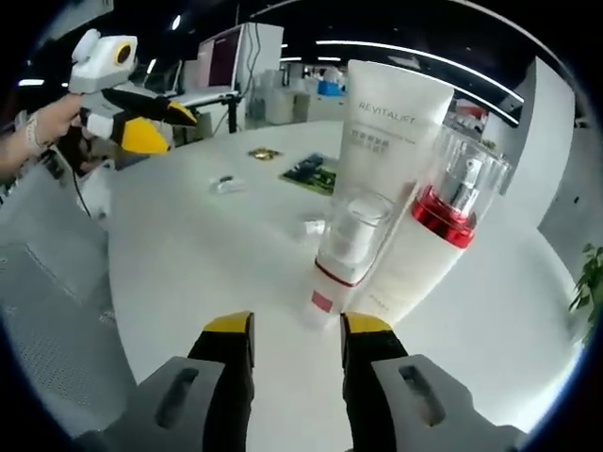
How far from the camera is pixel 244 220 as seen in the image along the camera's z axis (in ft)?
0.84

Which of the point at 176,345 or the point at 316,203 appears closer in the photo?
the point at 176,345

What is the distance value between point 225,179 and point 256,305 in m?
0.24

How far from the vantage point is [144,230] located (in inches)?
8.71

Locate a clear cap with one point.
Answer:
(350, 250)

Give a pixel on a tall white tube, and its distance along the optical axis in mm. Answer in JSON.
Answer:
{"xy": [391, 141], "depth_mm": 91}

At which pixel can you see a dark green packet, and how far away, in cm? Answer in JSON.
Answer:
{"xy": [313, 172], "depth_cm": 37.1}

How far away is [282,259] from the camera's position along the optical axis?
0.698ft

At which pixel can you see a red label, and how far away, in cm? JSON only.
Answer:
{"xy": [322, 301], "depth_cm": 12.1}

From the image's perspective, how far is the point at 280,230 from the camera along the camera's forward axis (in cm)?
24.8

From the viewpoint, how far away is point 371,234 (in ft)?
0.29

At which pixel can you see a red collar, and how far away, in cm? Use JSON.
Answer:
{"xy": [443, 222], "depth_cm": 7.5}

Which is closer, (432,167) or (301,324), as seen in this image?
(432,167)

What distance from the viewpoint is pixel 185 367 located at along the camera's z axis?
5.3cm

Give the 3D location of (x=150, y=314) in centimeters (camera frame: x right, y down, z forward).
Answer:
(-14.2, 8.5, 13.9)

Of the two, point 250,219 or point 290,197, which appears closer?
point 250,219

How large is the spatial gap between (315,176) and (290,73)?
4.61 meters

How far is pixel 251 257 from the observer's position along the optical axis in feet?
0.69

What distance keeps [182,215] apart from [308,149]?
1.157 ft

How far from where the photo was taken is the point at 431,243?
0.273 feet

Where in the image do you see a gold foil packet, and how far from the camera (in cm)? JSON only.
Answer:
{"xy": [263, 153], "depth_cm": 43.7}

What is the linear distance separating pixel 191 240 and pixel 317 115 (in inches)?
113.68

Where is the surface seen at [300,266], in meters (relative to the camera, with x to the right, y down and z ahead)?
(0.002, 0.041, 0.208)
